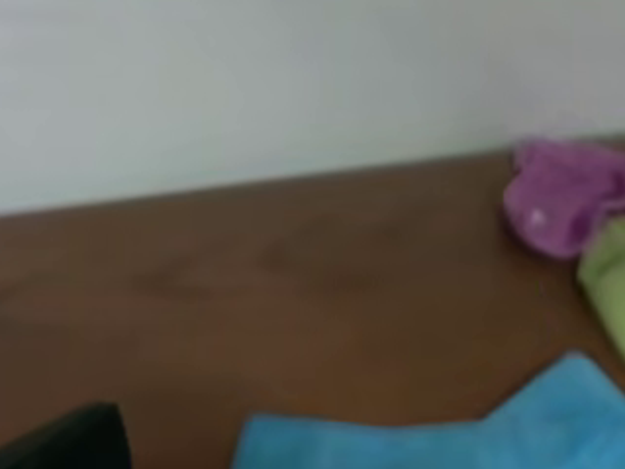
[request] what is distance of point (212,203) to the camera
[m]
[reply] 0.575m
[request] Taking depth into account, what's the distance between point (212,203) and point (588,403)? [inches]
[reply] 13.7in
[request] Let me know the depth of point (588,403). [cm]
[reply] 43.5cm
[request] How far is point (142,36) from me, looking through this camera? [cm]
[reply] 50.7cm
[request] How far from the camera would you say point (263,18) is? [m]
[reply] 0.539m
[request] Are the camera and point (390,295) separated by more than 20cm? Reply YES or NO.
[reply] YES
